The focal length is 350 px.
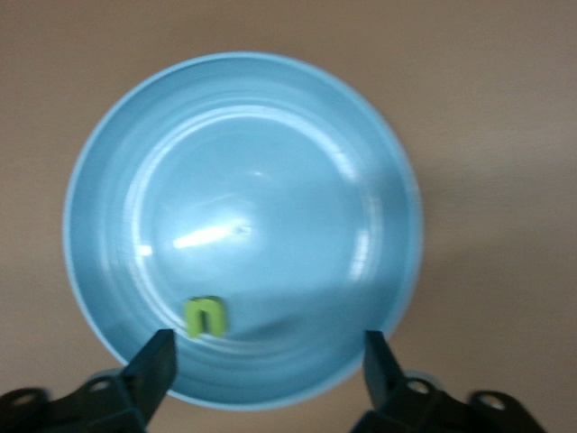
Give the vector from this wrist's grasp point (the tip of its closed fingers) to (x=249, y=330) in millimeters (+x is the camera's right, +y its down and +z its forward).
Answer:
(-16, 6, 51)

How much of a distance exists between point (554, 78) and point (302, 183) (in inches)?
6.67

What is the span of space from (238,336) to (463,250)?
150mm

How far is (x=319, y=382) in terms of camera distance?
0.193m

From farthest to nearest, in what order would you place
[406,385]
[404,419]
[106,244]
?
[106,244], [406,385], [404,419]

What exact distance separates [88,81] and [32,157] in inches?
2.43

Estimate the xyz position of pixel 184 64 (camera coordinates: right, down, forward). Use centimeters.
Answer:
(-6.0, -8.7, 19.4)

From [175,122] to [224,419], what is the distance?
0.189 meters

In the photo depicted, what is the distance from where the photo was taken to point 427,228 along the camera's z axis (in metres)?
0.217

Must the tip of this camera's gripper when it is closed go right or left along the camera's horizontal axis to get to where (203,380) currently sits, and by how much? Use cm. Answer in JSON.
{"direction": "left", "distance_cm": 4.2}

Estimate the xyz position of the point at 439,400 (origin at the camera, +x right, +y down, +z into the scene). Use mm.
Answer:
(43, 53, 101)

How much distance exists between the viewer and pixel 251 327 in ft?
0.706

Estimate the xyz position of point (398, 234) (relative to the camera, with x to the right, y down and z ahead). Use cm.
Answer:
(6.0, 0.8, 19.7)

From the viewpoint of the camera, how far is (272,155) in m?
0.216

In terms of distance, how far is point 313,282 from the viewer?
214 millimetres

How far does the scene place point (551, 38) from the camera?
215 millimetres

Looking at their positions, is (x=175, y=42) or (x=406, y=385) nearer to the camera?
(x=406, y=385)

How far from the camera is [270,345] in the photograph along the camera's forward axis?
8.35 inches

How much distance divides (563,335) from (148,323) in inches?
10.08

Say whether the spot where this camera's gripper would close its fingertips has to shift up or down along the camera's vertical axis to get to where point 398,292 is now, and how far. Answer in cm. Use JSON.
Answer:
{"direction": "up", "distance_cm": 2.2}

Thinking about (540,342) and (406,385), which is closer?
(406,385)

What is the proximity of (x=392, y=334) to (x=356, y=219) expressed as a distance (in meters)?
0.076

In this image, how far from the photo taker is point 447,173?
217 mm

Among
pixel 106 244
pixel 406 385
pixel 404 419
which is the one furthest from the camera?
pixel 106 244

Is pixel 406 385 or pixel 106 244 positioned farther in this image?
pixel 106 244

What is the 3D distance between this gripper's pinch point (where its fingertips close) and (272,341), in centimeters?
5.0

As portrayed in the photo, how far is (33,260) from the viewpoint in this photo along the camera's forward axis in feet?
0.740
